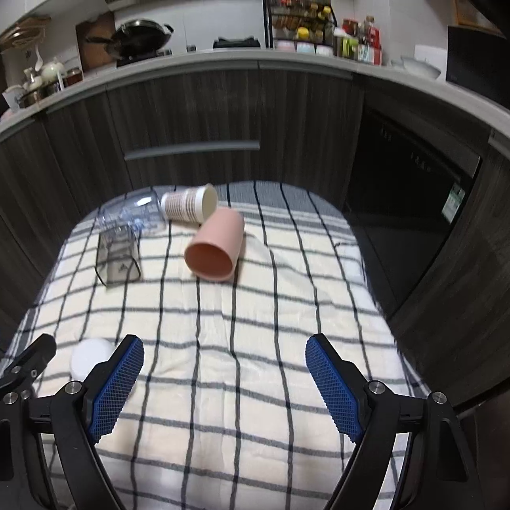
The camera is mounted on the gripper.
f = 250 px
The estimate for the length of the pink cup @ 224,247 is 0.116 metres.
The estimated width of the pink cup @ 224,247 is 0.065 metres.
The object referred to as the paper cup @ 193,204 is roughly 0.102 metres long.
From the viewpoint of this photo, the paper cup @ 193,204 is 0.406 metres away.
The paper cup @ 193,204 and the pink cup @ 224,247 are 0.134 metres apart.
